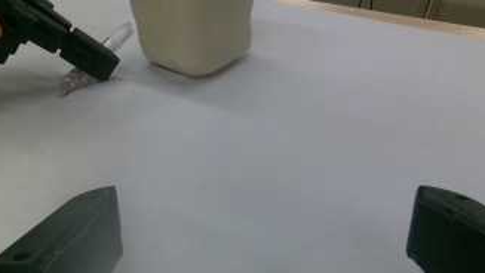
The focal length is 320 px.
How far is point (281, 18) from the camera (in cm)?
36.9
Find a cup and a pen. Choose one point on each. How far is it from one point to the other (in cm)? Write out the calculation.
Cup: at (192, 30), depth ≈ 23.5 cm
Pen: at (114, 34), depth ≈ 32.3 cm
Difference in the image plane ≈ 9.7 cm
Depth difference = 32.3 - 23.5 = 8.8 cm
Total distance = √(difference in the image plane² + depth difference²) = √(9.7² + 8.8²) = 13.1 cm
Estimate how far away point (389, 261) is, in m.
0.142
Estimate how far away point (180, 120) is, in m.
0.226
